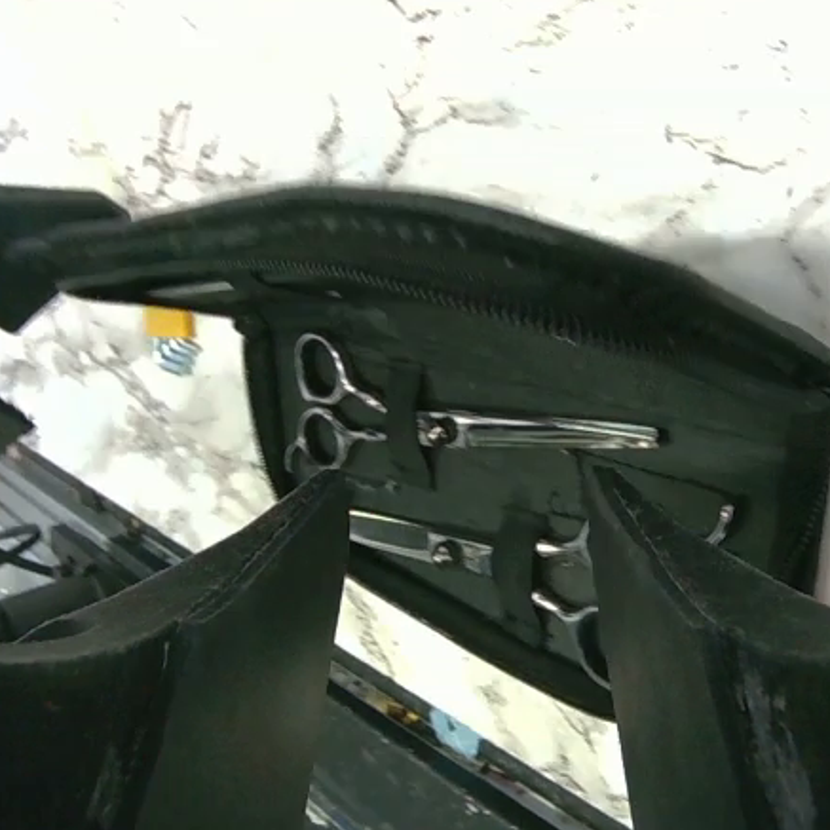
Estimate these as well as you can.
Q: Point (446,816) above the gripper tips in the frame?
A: No.
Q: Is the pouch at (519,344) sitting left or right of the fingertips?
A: Right.
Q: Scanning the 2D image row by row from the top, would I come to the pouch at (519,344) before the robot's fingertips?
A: Yes.
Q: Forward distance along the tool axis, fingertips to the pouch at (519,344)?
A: 6.0 cm.
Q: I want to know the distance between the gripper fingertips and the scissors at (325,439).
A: 14.0 cm.
